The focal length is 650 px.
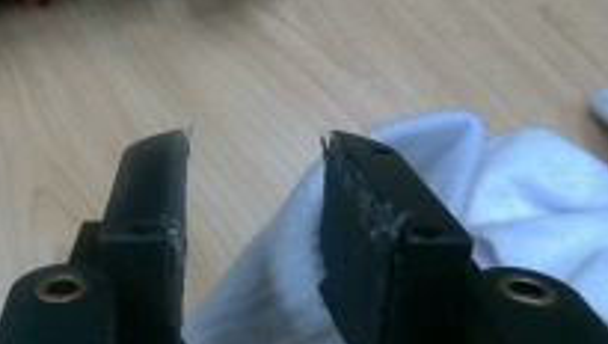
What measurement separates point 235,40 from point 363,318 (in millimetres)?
207

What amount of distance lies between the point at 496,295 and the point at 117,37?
0.774 feet

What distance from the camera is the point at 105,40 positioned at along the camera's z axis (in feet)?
0.896

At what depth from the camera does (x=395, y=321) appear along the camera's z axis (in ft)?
0.270

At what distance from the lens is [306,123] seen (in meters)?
0.255

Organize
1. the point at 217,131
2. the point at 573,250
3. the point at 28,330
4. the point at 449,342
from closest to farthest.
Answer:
the point at 28,330 → the point at 449,342 → the point at 573,250 → the point at 217,131

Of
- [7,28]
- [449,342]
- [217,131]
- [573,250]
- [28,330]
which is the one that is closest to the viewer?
[28,330]

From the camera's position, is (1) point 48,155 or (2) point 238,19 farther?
(2) point 238,19

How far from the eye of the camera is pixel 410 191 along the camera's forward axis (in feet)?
0.296

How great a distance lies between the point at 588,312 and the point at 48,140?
0.700 ft

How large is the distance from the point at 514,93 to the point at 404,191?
0.639 feet

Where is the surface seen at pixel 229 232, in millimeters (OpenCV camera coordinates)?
(-27, 21, 225)

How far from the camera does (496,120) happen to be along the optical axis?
0.857 feet

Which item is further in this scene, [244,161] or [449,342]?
[244,161]

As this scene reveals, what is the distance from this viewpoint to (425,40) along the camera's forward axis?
0.929 ft

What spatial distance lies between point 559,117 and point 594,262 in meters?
0.063

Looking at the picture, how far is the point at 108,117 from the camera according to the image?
0.819 feet

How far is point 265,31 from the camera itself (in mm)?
281

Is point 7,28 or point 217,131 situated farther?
point 7,28

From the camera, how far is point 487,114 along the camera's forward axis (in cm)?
26.3

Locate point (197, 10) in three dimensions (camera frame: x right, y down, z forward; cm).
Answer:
(-4.9, -7.3, 28.7)

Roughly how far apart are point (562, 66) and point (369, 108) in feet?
0.267

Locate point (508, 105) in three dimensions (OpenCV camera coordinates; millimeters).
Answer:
(77, -26, 266)
